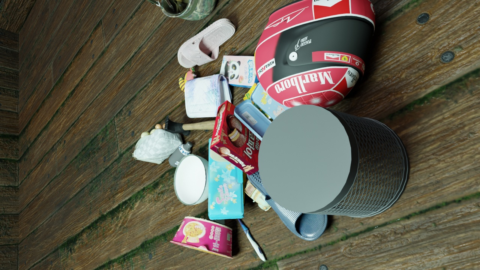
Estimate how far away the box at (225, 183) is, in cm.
96.8
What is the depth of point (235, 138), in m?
0.87
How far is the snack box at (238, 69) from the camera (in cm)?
102.0
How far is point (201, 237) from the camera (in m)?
0.91
